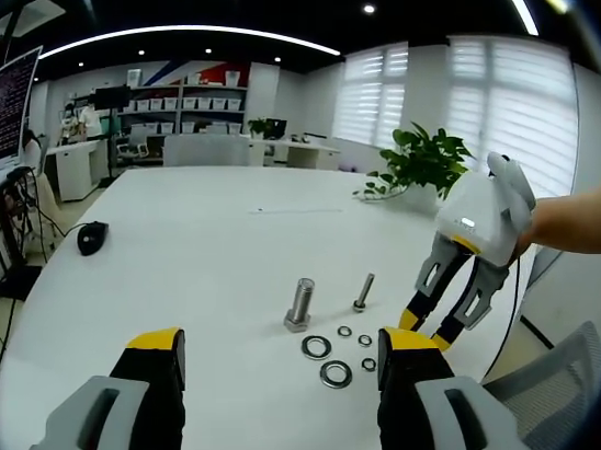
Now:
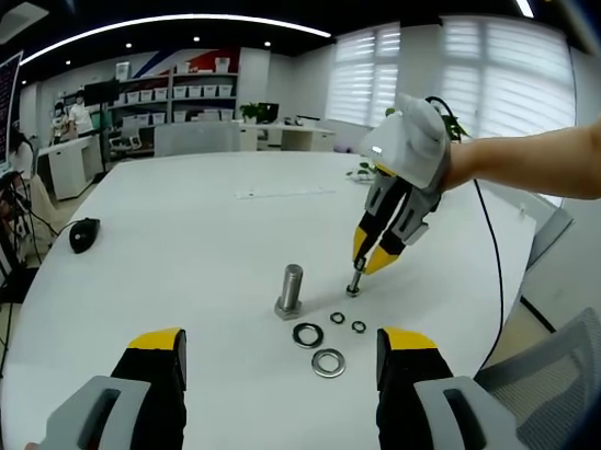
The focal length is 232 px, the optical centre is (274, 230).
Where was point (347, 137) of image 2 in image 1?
[352, 156]
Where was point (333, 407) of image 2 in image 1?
[341, 417]
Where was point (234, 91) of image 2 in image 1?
[242, 105]
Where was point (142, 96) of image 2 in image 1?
[151, 105]
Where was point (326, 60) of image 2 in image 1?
[334, 78]
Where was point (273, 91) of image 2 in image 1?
[281, 107]
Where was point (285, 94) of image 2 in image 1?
[293, 111]
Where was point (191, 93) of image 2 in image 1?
[200, 105]
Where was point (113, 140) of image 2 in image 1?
[121, 146]
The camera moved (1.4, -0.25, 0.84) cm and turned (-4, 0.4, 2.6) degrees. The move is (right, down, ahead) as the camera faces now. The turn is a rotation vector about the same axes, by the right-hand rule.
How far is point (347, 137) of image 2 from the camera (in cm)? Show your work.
Match in image 1: (352, 156)
Lens distortion: too large to triangulate
Estimated depth ≈ 371.4 cm
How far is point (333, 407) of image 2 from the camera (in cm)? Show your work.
Match in image 1: (341, 417)
Lens distortion: too large to triangulate
Estimated depth ≈ 16.1 cm
